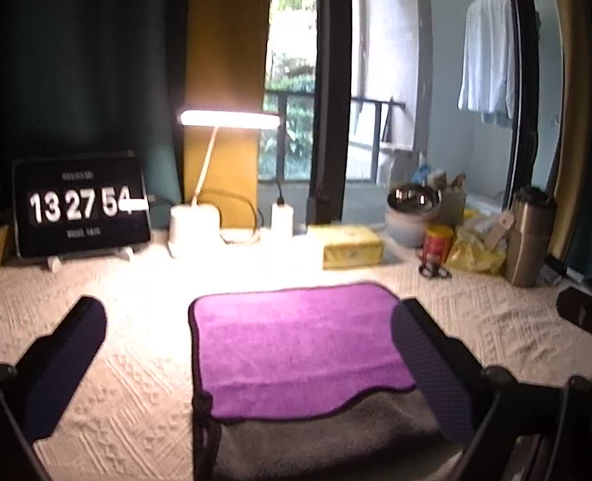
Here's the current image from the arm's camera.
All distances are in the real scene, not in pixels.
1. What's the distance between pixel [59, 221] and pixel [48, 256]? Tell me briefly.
2.6 inches or so.
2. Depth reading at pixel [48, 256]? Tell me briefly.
The depth is 18.2 inches.
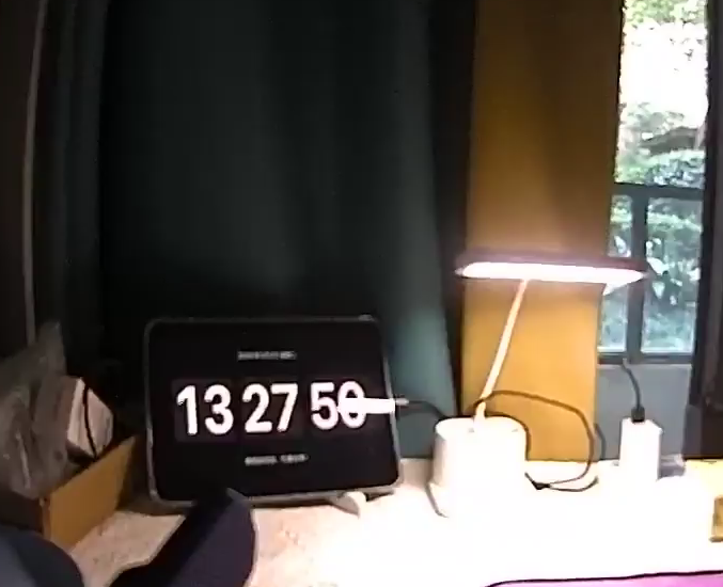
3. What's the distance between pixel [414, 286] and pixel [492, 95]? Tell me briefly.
8.2 inches or so.
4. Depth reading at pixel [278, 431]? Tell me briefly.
The depth is 25.1 inches.
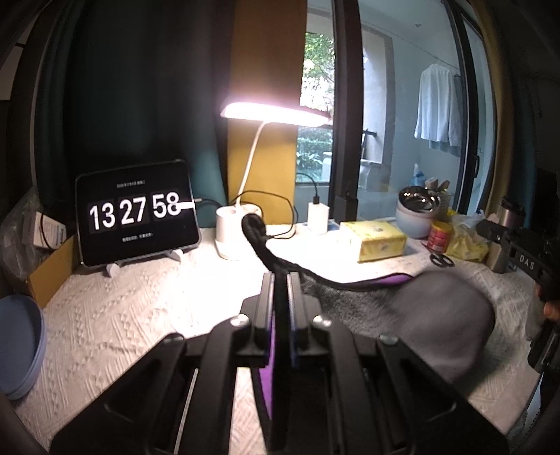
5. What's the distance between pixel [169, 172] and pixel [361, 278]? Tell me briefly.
16.4 inches or so.
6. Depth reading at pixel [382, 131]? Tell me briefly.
The depth is 79.8 inches.
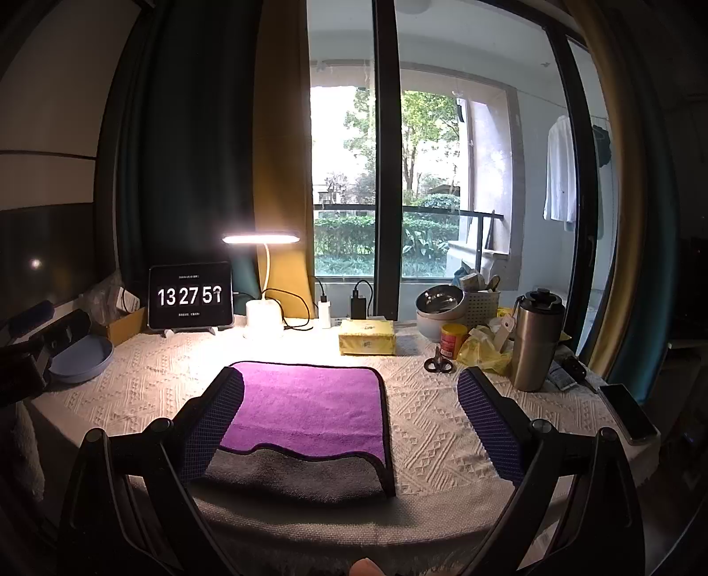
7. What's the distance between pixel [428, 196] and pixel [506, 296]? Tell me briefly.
46.2 inches or so.
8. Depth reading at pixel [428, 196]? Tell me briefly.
The depth is 91.4 inches.
